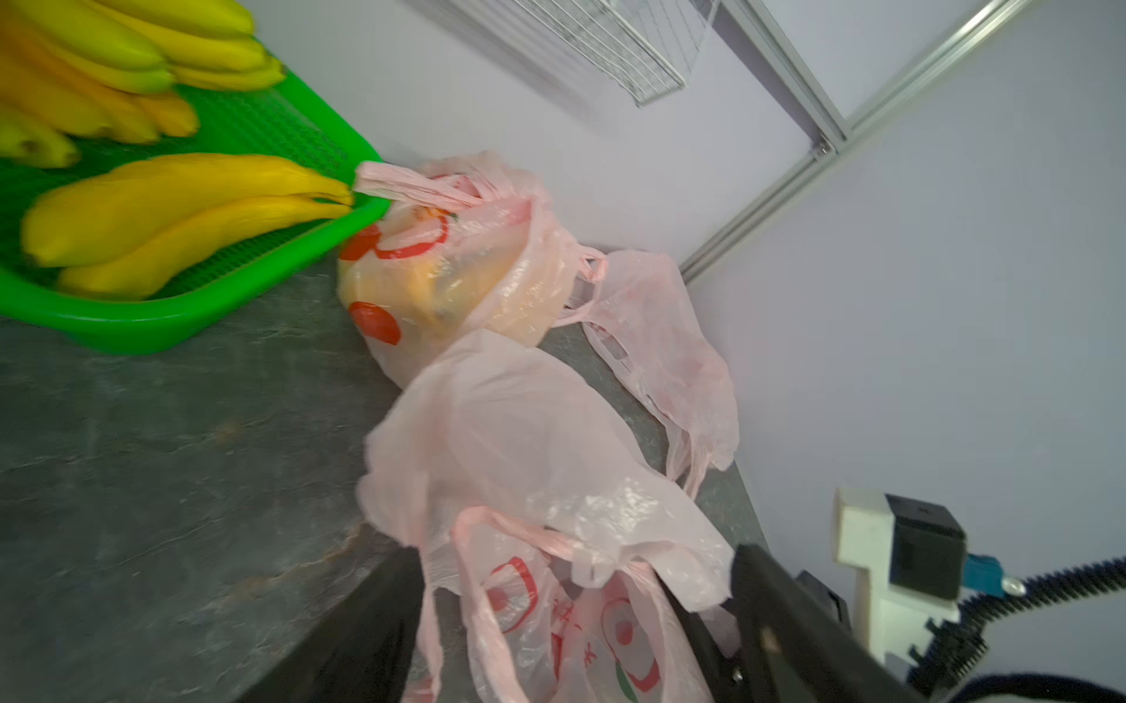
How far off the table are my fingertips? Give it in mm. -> 264 millimetres
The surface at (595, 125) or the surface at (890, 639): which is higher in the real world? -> The surface at (890, 639)
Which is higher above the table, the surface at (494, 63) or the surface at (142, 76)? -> The surface at (494, 63)
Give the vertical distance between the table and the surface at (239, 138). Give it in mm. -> 41 millimetres
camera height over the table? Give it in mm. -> 349 millimetres
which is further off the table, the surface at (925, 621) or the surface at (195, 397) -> The surface at (925, 621)
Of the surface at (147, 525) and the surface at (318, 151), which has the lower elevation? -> The surface at (147, 525)
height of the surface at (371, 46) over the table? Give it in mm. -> 100 millimetres
